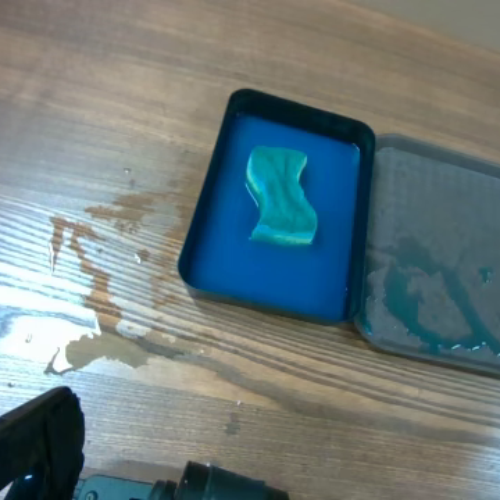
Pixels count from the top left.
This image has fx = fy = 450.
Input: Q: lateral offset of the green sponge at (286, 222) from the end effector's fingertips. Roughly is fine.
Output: Left by 2cm
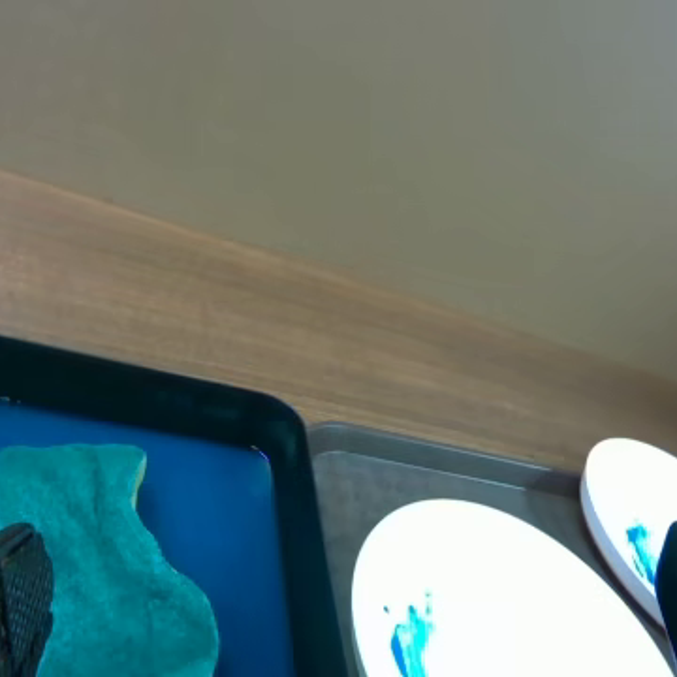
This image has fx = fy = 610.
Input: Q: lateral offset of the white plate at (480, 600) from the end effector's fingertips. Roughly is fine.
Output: Right by 7cm
